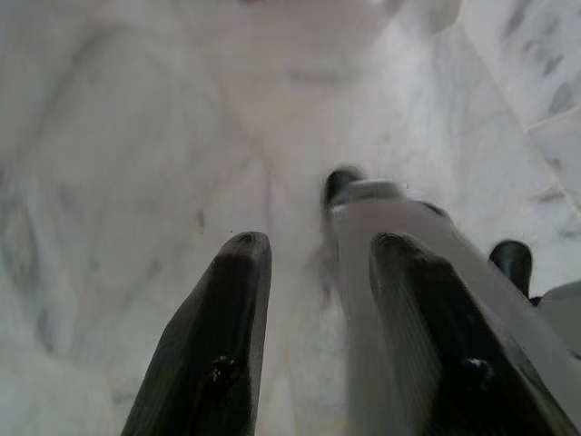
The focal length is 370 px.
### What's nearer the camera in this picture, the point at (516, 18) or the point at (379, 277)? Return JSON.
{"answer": "point at (379, 277)"}

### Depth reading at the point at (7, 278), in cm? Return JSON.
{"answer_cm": 71.7}

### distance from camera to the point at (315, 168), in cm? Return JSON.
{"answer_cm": 64.9}

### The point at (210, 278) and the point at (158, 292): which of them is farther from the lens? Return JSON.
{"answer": "point at (158, 292)"}

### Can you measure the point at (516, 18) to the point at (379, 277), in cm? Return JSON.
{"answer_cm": 71.7}

